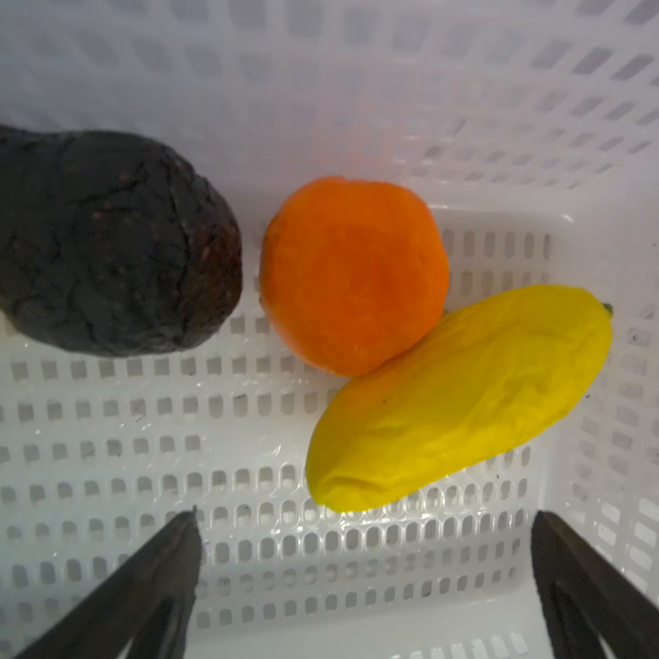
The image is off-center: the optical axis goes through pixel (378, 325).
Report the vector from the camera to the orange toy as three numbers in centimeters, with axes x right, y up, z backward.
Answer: (-0.4, 1.6, -10.7)
